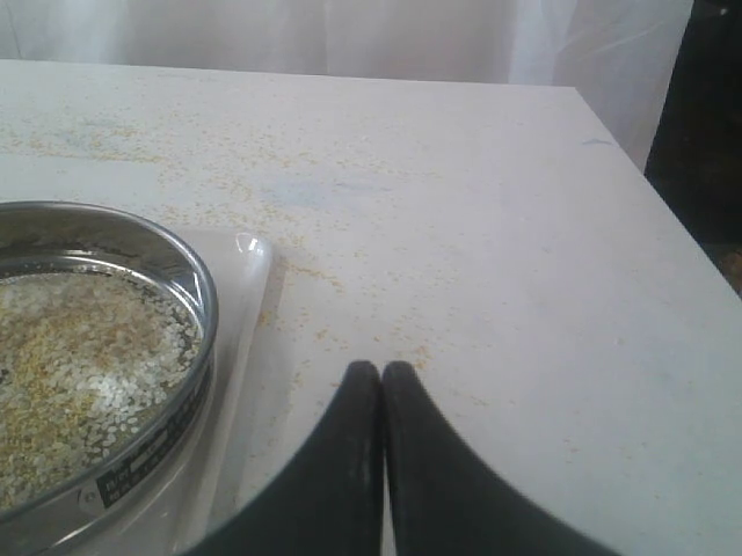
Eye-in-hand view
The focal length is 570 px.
how far sideways is the sieve at x=70, y=349 from the tool tip

16.2cm to the left

In the direction the gripper is pointing, how far off is the sieve at x=70, y=349?

~17.7cm

